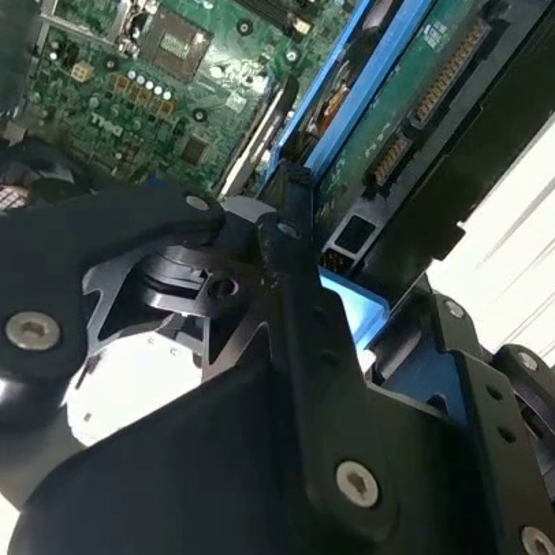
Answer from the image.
Quick one: is the processor chip located at 175,45 under 30 mm wide? Answer: nope
